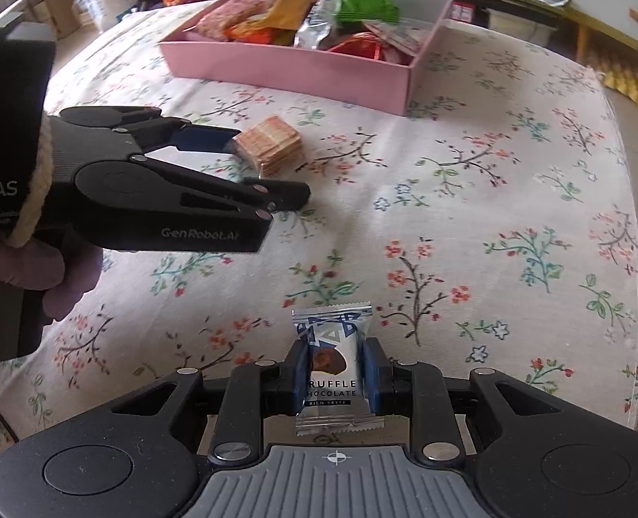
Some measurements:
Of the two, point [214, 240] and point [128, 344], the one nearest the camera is point [214, 240].
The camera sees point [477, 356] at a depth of 6.2 inches.
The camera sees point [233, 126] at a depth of 10.2 inches.
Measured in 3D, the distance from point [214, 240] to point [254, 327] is 2.5 inches.
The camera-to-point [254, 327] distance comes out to 7.1 inches.
